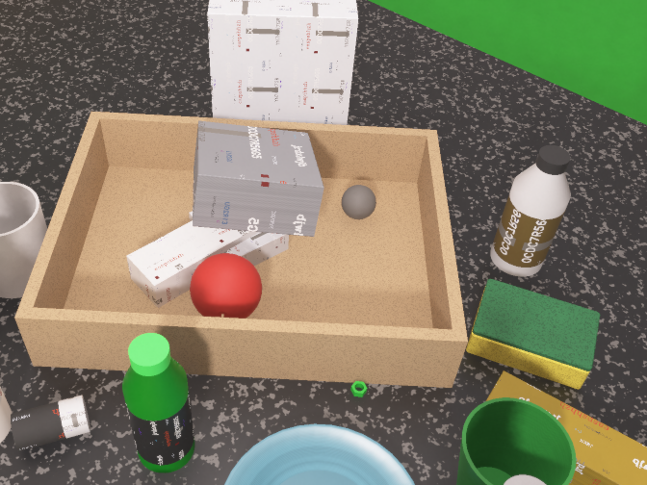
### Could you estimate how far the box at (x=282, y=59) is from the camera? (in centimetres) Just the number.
81.2

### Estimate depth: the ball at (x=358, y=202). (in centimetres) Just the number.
83.6

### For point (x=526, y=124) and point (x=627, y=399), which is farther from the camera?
point (x=526, y=124)

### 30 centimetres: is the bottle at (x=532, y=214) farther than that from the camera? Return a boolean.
True

